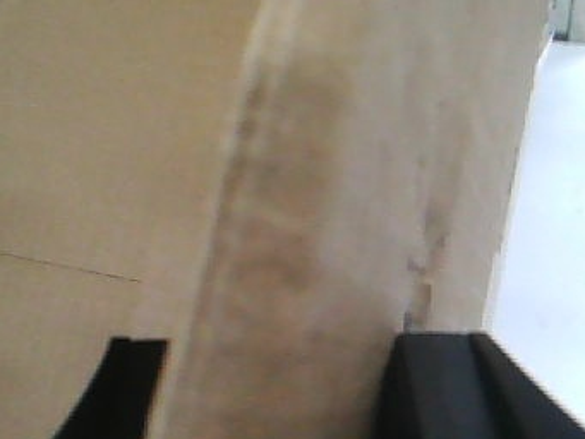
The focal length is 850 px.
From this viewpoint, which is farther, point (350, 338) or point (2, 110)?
point (2, 110)

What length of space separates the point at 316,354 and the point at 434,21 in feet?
0.160

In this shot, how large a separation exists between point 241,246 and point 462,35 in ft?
0.237

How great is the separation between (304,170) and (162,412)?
22 mm

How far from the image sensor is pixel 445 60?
0.116 metres

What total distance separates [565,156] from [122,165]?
1.496 feet

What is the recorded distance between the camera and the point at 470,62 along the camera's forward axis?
0.455ft

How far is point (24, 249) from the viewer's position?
14.58 inches

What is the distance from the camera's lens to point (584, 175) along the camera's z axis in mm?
683

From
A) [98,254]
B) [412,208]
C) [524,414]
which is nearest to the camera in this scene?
[524,414]

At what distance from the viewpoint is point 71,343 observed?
0.357m

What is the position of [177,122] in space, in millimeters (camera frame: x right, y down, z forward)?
(-49, -42, 358)

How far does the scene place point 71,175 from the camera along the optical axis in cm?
36.6

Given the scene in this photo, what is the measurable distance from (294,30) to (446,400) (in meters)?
0.045

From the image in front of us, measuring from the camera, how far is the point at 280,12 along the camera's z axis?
0.070 m

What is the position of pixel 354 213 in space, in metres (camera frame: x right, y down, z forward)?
(0.006, -0.001, 0.085)

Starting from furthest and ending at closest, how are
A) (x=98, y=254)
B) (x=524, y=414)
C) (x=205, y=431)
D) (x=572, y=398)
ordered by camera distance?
(x=572, y=398) → (x=98, y=254) → (x=524, y=414) → (x=205, y=431)

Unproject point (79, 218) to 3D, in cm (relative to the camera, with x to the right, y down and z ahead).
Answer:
(-9.1, -0.1, 36.4)

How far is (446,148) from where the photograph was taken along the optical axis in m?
0.131

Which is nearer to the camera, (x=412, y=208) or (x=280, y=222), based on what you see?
(x=280, y=222)

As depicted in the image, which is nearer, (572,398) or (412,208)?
(412,208)

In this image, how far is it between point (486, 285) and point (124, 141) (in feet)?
0.587

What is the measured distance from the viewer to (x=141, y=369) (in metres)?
0.100
